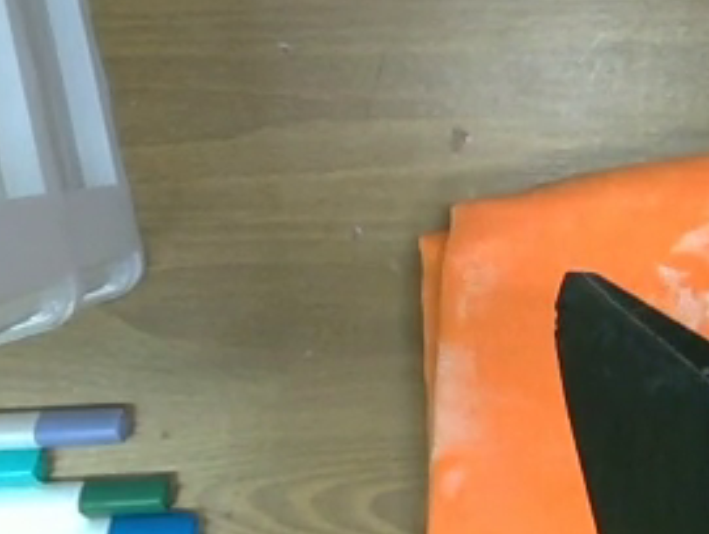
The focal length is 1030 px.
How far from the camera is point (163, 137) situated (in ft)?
1.161

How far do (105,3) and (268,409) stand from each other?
0.153 m

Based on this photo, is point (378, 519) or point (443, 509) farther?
point (378, 519)

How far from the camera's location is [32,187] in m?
0.277

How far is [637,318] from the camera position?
122 mm

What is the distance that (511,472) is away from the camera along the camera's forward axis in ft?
1.070

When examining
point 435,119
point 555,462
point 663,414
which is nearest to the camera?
point 663,414

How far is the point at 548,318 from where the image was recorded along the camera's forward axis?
31.4 centimetres

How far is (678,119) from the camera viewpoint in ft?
1.119

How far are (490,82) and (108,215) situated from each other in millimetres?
134

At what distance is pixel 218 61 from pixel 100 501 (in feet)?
0.518

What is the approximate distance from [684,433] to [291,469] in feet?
0.895

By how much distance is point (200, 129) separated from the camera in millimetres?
353

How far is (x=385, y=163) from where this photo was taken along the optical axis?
1.147 ft

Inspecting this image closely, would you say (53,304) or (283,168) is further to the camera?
(283,168)

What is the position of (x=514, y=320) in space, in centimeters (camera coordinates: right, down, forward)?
(4.7, 1.6, 31.5)

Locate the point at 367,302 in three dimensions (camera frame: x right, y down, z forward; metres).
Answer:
(0.004, 0.012, 0.356)

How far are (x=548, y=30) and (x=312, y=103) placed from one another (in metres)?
0.083

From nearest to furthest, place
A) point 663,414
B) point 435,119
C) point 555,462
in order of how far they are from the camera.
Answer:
1. point 663,414
2. point 555,462
3. point 435,119

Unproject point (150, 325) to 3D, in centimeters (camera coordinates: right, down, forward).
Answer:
(-7.2, 2.0, 36.2)

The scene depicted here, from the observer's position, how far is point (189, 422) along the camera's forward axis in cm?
36.5
